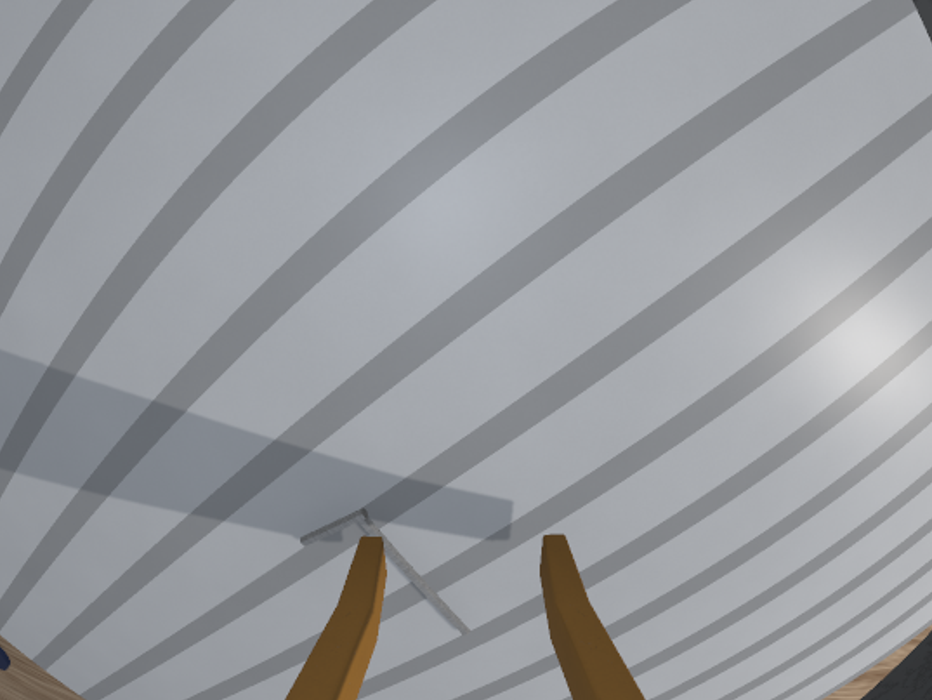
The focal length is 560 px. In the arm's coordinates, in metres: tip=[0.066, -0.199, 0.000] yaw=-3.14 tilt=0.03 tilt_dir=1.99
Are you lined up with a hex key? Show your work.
Hex key: at (391, 554)
Going straight down, the gripper lands at: (462, 530)
Error right in the picture ≈ -0.020 m
Error up in the picture ≈ -0.007 m
Picture right, in the arm's axes = (cos(yaw), sin(yaw)) = (cos(-3.14), sin(-3.14)) = (-1.000, -0.002)
Picture up, in the arm's axes = (-sin(yaw), cos(yaw)) = (0.002, -1.000)
Move = error right · picture right + error up · picture up = -0.020 · (-1.000, -0.002) + (-0.007) · (0.002, -1.000) = (0.020, 0.007) m
New position = tip + move = (0.066, -0.199) + (0.020, 0.007) = (0.086, -0.192) m
Length of the move = √(0.020² + 0.007²) = 0.021 m
Lined up (within 0.02 m)? 0.021 ≥ 0.02, so no
